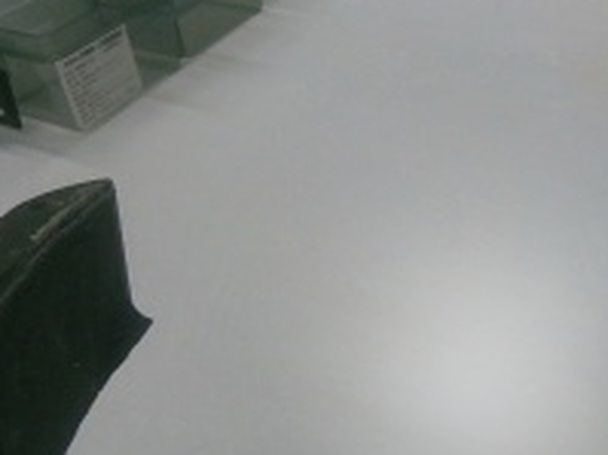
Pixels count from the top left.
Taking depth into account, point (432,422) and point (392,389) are 1.3 centimeters apart.
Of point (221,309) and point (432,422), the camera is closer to point (432,422).
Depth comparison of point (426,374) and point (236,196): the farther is point (236,196).
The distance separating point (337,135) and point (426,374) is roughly 11.3 centimeters.
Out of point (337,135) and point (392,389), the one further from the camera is point (337,135).
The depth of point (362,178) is 23.0 centimeters.
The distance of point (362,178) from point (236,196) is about 4.4 centimeters.
